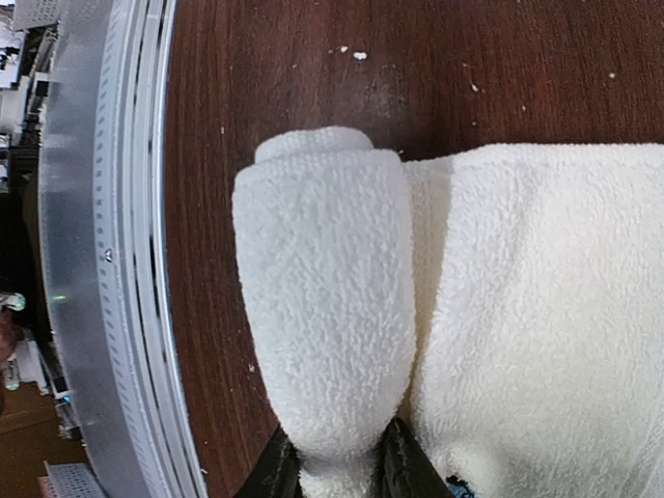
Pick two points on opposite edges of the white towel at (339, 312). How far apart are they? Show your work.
Actual size: about 3.7 cm
Endpoints: (248, 320), (414, 306)
Size in the image = sqrt((414 - 248)^2 + (320 - 306)^2) = 167 px
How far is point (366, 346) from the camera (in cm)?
7.2
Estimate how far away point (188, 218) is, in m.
0.16
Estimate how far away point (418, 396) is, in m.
0.08
